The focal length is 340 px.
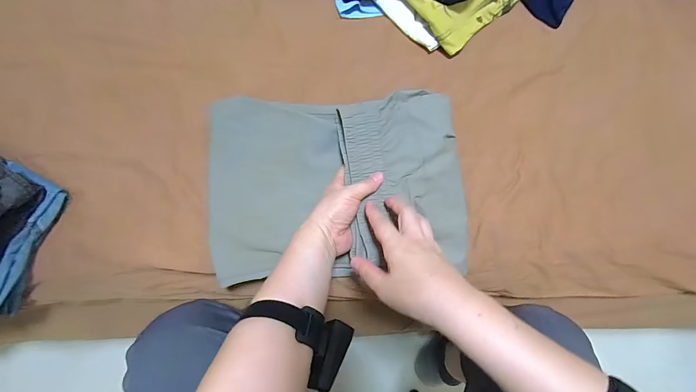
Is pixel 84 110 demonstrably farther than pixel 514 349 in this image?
Yes

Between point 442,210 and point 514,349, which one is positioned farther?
point 442,210

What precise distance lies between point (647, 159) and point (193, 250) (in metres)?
0.675

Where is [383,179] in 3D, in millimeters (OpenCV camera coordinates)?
(48, -22, 460)

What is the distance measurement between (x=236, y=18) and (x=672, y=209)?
71.8cm

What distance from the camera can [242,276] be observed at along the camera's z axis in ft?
1.596

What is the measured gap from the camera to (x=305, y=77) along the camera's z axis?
1.676ft

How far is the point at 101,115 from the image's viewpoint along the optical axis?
0.457 metres

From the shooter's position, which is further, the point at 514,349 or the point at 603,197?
the point at 603,197

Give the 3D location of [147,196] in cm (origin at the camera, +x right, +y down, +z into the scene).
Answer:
(-26.7, 0.0, 45.5)

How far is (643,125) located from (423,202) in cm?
36.6

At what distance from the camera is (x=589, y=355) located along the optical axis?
0.429 meters

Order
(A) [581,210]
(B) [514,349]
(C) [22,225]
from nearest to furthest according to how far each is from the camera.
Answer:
1. (B) [514,349]
2. (C) [22,225]
3. (A) [581,210]

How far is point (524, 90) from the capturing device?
1.733 ft

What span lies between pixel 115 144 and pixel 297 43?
0.956 ft

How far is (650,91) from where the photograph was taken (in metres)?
0.515

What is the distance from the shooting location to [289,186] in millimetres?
515

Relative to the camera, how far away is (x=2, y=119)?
0.457 meters

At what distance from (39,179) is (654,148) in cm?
87.6

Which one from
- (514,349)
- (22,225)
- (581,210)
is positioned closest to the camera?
(514,349)

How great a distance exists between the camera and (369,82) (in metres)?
0.527

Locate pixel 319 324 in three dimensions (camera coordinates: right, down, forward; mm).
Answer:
(-28, 130, 347)

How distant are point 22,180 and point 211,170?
22.4cm
